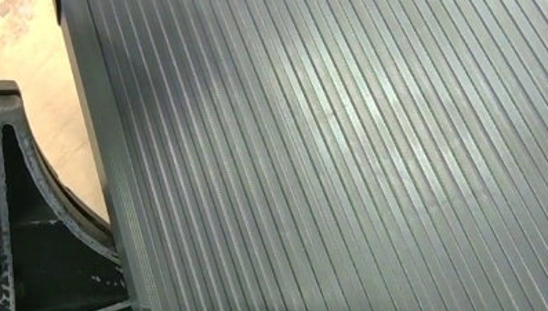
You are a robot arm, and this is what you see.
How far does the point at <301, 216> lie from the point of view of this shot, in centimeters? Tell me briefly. Measured from the camera, the point at <301, 216> is 14.4 cm away.
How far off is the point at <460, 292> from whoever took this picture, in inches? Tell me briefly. Seen from the camera, the point at <460, 292> lies at a depth of 4.9 in.
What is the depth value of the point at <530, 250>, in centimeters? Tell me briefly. From where the picture was taken, the point at <530, 250> is about 12.0 cm away.
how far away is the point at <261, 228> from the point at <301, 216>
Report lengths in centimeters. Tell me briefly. The 3D distance between the point at <301, 216> and the point at <261, 228> comes to 1.1 cm.
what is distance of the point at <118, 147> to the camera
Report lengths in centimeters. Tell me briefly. From where the picture was taken, the point at <118, 147> is about 17.5 cm away.
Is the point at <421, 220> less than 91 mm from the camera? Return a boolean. false
